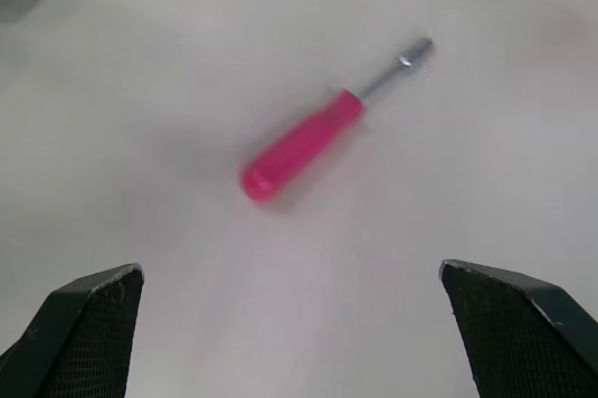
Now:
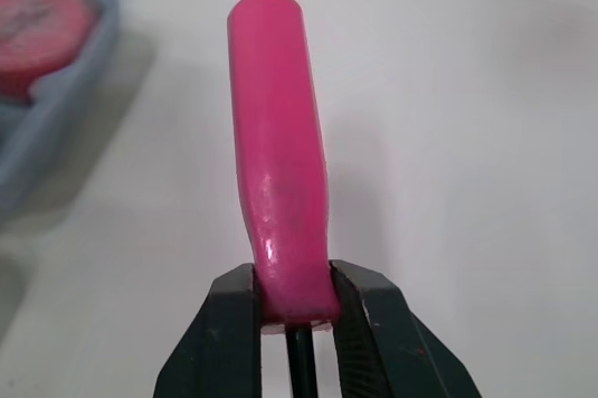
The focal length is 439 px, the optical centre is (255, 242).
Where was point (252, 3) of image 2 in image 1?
out of view
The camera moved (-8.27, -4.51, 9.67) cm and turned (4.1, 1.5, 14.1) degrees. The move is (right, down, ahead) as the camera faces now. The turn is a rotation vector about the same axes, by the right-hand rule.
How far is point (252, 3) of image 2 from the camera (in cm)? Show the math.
In image 1: out of view, so can't triangulate
Depth ≈ 11.5 cm
